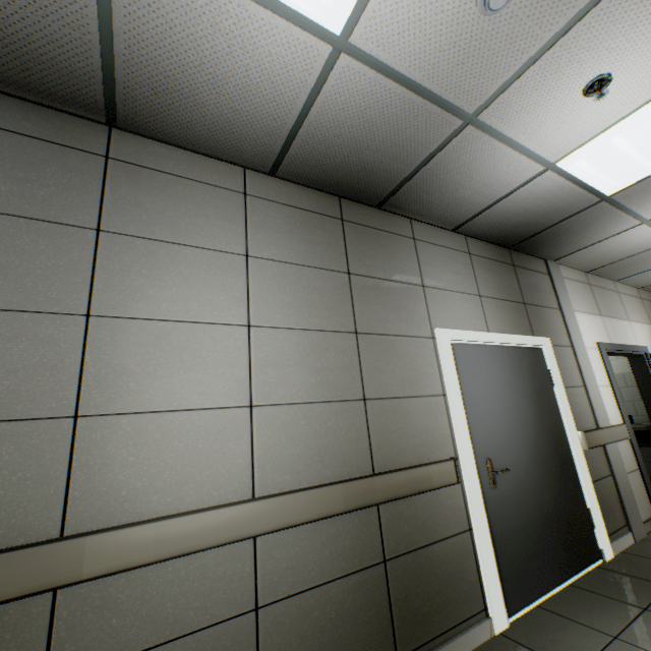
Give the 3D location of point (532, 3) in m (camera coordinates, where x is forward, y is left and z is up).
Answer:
(1.54, -0.98, 1.52)

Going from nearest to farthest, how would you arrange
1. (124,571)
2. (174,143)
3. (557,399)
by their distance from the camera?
(124,571), (174,143), (557,399)

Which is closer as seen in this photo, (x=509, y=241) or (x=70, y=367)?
(x=70, y=367)

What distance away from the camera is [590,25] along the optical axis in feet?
5.42

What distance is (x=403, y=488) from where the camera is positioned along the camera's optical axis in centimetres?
217

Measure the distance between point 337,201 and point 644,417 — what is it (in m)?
6.70

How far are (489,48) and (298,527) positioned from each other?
9.12 feet

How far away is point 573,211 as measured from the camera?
10.7 ft

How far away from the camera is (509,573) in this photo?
2.46 m

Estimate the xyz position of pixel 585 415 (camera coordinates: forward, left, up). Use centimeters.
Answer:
(371, -297, -103)

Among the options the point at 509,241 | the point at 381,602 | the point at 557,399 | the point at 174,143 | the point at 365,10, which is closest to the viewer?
the point at 365,10

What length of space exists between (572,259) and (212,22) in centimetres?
487

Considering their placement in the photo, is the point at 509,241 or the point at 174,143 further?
the point at 509,241

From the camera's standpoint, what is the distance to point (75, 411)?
1.49m

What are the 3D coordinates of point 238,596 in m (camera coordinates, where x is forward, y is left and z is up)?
(1.59, 0.42, -1.32)

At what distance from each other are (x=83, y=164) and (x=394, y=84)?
1.81 metres

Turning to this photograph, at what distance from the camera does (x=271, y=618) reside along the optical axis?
5.34 feet

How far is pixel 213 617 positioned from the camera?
1516 mm

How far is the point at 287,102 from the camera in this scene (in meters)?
1.89

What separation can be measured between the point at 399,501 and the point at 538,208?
117 inches

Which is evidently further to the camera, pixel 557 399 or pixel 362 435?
pixel 557 399

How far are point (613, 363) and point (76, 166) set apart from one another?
8.12 metres

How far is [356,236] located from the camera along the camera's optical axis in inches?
107
